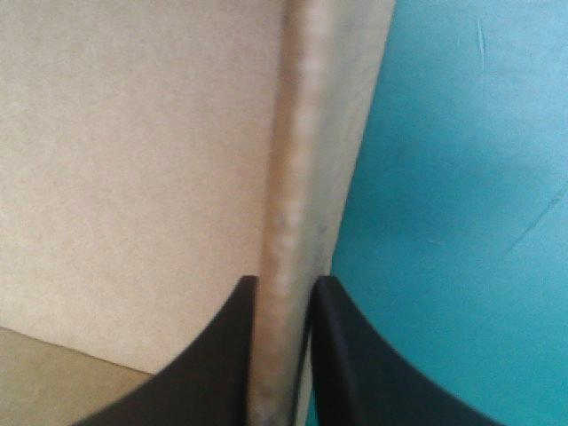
(1) depth from camera for the point at <358, 247>
Solution: 158 mm
(2) Report the point-to-point distance between the point at <477, 98> and the point at <475, 401>.
Solution: 113 mm
(3) What is the distance between the point at <29, 229> and the point at <115, 176>, measured point to point?
Solution: 55 mm
(4) Depth order question: does the point at <475, 401> come after the point at <351, 369> going away from the camera? True or false?
Solution: true
(5) Which is farther from the spot the photo was taken from, the point at <192, 333> or the point at <477, 98>?
Solution: the point at <192, 333>
(6) Find the depth of the point at <115, 176>.
Solution: 175 mm
(7) From the camera, how far is the point at <29, 229>?
Solution: 196 mm
(8) How far off is the point at <192, 333> from the point at <358, 247>?
Solution: 84 mm
